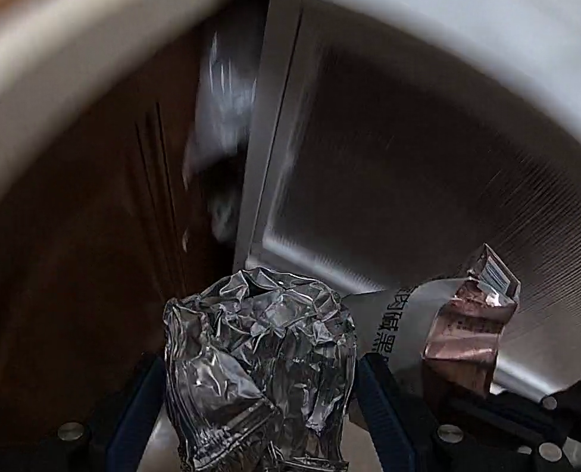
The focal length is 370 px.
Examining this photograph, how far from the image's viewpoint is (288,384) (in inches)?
3.65

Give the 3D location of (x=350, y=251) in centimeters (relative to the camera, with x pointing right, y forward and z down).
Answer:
(6.0, 36.1, 1.5)

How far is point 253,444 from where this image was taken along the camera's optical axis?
8.9cm

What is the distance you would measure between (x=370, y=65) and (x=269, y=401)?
0.186m

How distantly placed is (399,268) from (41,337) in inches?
12.39

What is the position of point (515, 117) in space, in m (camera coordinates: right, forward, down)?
(0.117, 0.158, -0.063)

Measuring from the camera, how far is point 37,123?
122 millimetres

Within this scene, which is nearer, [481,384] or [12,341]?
[481,384]

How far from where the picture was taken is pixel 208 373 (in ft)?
0.286

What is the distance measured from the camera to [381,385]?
9.0cm

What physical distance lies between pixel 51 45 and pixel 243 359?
133mm

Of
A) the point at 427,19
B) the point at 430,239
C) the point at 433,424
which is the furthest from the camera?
the point at 430,239

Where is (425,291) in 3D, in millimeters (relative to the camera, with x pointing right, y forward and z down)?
(58, 148, 23)

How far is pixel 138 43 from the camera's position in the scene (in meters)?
0.156

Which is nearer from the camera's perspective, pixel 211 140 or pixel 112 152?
pixel 112 152

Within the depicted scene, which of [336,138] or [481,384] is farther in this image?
[336,138]

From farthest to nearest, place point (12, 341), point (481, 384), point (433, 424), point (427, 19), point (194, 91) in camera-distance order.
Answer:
point (194, 91) → point (12, 341) → point (427, 19) → point (481, 384) → point (433, 424)

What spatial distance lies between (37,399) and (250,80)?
29.4 cm

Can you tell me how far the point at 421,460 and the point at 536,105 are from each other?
16.1 cm

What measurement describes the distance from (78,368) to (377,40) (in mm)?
349

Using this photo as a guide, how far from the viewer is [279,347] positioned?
0.094m

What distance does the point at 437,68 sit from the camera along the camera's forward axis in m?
0.166

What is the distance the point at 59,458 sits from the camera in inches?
2.10
